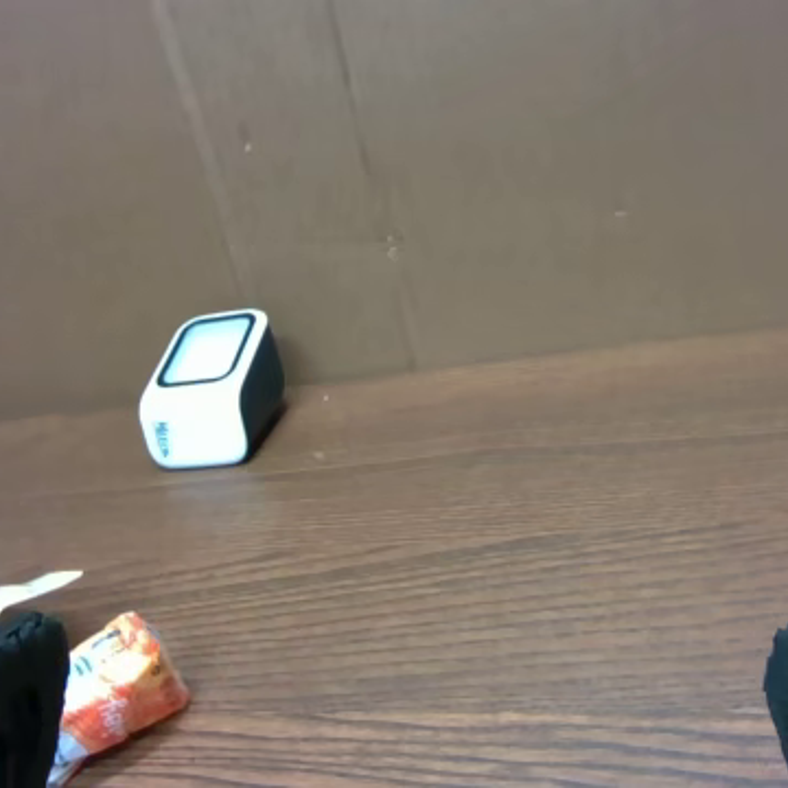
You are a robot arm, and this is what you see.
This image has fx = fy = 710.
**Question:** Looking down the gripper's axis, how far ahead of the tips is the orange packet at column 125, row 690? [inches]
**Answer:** 6.2

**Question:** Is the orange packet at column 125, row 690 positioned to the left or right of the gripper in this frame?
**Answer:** left

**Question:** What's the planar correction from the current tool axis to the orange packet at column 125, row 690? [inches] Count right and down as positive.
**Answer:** -5.4, 7.1

